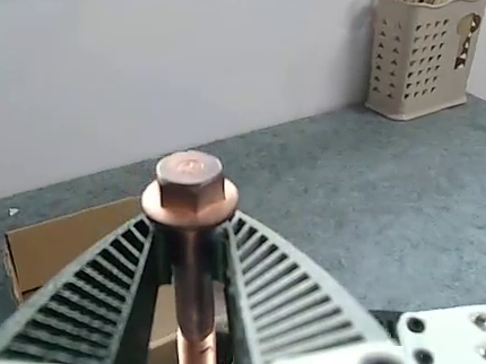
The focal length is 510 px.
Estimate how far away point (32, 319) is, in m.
0.090
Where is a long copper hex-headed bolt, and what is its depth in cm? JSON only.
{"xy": [189, 199], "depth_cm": 11.9}
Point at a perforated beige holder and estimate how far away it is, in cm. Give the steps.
Location: (423, 52)
Opposite edges: (420, 115), (431, 6)
Size in the image = √((431 - 420)² + (115 - 6)²) = 110 px
True size ≈ 15.5 cm
Depth = focal length · true size / size in the image = 510 · 15.5 / 110 = 71.9 cm
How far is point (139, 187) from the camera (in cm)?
54.5
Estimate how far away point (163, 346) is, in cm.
31.0
